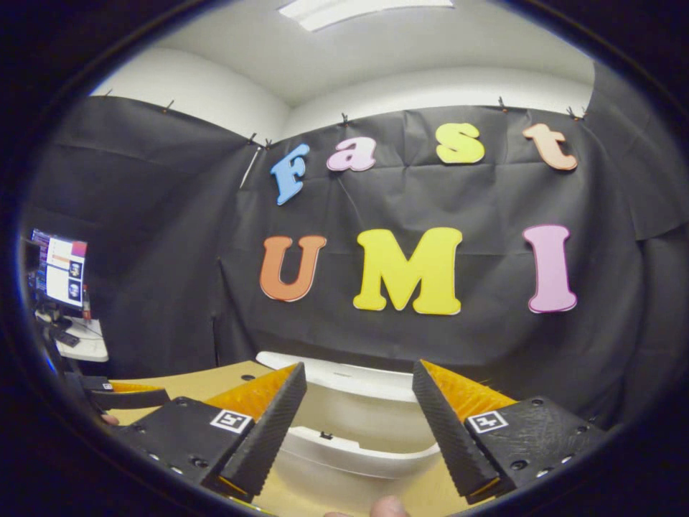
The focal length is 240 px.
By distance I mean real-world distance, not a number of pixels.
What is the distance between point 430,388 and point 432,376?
1.2cm

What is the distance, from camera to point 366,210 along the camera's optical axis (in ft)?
2.660

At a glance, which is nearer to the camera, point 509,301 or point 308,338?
point 509,301

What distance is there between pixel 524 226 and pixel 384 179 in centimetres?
53.5

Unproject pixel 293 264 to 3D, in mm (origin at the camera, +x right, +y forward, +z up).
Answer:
(-208, 902, -27)

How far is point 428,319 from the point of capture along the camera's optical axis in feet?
2.047

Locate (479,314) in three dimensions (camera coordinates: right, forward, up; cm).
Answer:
(38.0, 54.6, -17.8)

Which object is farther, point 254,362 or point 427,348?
point 254,362

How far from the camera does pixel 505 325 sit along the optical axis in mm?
495

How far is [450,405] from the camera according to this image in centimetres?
7.7

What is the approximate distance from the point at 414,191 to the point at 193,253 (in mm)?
993

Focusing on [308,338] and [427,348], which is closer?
[427,348]

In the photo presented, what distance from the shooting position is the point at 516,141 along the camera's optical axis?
0.561m

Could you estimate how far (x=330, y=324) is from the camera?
2.527 ft

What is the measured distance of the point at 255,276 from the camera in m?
0.952

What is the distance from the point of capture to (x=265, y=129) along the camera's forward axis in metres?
1.608

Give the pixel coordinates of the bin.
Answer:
[359,438]

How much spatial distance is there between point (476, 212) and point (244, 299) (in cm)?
98.7
